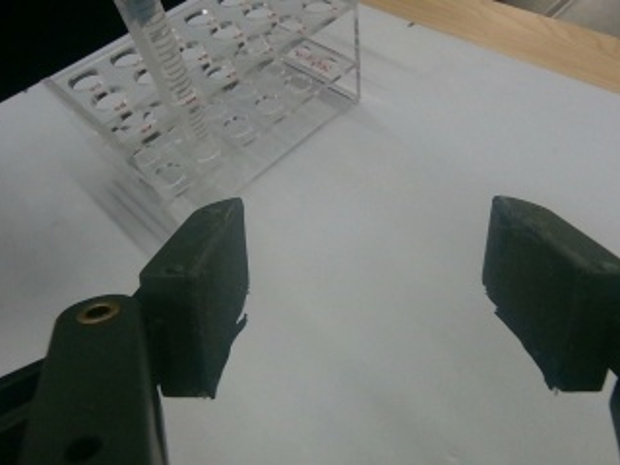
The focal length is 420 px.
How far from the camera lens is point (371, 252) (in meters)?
0.220

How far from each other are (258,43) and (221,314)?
0.598ft

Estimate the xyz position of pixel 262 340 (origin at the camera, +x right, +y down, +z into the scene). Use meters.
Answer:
(-0.022, 0.051, 0.201)

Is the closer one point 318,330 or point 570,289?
point 570,289

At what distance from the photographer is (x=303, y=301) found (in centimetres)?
21.0

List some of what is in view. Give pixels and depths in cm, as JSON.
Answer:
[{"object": "bench", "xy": [392, 194], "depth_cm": 24.0}]

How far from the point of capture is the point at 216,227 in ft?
0.288

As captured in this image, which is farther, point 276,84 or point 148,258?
point 276,84

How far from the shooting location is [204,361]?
0.246 ft

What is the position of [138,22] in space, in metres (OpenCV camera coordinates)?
(-0.066, -0.082, 0.167)

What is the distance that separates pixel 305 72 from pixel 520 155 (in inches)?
5.58

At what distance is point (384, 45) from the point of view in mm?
327

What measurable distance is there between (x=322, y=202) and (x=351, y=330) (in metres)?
0.080

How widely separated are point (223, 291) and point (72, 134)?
28.4 centimetres

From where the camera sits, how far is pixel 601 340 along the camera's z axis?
0.070 m

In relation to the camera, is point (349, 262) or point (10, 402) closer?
point (10, 402)

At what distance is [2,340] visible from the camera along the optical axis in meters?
0.221

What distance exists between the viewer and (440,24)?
0.369 m
